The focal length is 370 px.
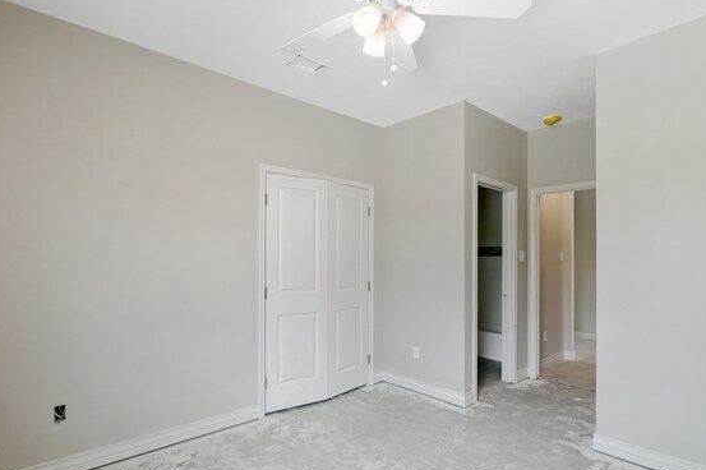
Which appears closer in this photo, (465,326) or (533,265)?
(465,326)

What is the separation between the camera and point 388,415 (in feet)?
10.2

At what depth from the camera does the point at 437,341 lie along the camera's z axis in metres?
3.57

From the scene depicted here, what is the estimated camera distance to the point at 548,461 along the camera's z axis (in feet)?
8.02

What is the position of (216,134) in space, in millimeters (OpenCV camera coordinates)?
(-1073, -780, 2858)

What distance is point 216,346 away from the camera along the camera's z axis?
9.05ft

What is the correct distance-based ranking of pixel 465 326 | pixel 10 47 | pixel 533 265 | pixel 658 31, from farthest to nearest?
pixel 533 265 → pixel 465 326 → pixel 658 31 → pixel 10 47

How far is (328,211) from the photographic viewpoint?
3.55 metres

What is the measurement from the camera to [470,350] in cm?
346

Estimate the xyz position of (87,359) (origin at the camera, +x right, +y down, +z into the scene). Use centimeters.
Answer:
(-165, 78, 219)

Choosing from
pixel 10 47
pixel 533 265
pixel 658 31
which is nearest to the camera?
pixel 10 47

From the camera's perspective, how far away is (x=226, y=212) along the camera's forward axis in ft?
9.44

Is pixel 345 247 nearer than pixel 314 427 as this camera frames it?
No

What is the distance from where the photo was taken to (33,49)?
6.90 ft

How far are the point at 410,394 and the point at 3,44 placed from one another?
13.1 feet

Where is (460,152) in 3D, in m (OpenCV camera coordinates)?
(0.98, -0.75, 3.49)

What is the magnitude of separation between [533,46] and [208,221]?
2603 millimetres

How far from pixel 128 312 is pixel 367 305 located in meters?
2.25

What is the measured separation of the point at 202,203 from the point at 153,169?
1.32ft

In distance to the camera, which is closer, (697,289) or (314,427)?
(697,289)

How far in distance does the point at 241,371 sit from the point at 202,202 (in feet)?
4.50

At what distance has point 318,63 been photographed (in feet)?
8.95

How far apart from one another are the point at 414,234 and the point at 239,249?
1.79m
